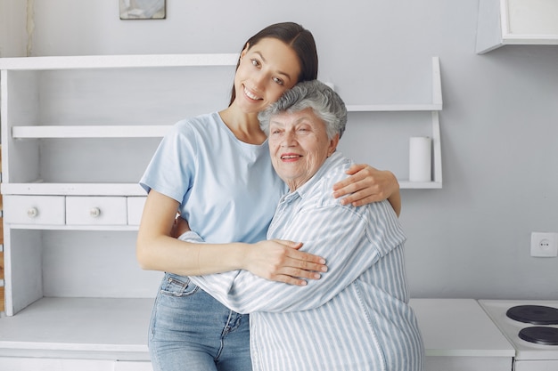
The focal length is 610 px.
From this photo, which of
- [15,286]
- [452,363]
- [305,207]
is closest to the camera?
[305,207]

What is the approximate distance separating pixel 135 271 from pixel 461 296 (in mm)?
1324

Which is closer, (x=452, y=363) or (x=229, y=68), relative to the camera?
(x=452, y=363)

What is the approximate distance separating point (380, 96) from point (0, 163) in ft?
4.74

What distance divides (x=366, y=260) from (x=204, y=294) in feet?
1.51

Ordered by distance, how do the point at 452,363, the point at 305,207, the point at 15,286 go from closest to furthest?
the point at 305,207, the point at 452,363, the point at 15,286

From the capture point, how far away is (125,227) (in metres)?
2.22

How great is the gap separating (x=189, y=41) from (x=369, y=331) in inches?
58.1

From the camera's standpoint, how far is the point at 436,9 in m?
2.32

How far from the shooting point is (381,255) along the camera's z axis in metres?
1.36

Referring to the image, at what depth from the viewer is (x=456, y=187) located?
7.84ft

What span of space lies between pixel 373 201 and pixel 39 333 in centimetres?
133

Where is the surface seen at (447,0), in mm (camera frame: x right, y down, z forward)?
(640, -703, 2316)

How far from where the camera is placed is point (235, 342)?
1.60m

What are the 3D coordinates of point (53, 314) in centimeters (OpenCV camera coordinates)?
(-85, 49, 230)

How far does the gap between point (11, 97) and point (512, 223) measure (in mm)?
1957

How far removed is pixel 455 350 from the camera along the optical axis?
6.14 ft

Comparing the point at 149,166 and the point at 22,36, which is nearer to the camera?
the point at 149,166

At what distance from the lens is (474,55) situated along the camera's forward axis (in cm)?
234

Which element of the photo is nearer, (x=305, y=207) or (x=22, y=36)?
(x=305, y=207)

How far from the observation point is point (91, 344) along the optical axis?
79.0 inches

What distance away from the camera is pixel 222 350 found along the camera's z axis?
5.20 feet

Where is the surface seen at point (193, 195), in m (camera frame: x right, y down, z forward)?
(-0.22, 0.03, 1.56)
